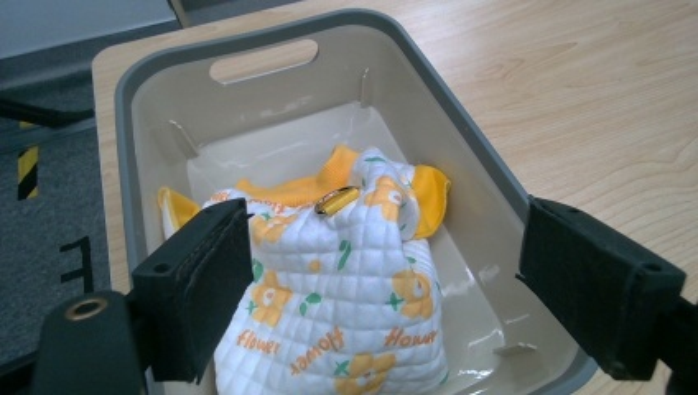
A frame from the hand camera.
Q: what is distance of the bin at (460, 140) to the camera
Use cm.
A: 22 centimetres
Q: Depth reading at the spot at pixel (631, 272) (cm)?
A: 6 centimetres
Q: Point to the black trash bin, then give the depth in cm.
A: no black trash bin in this image
Q: The spot at pixel (50, 30) or the small brass-coloured fastener at (338, 199): which one is farther away from the camera?
A: the spot at pixel (50, 30)
Q: How far would I have to move to get from the spot at pixel (440, 68) to the spot at pixel (211, 142) in a straight line (cm)?
A: 23 centimetres
Q: Find the depth of the cloth at (346, 288). Use cm.
A: 16 centimetres
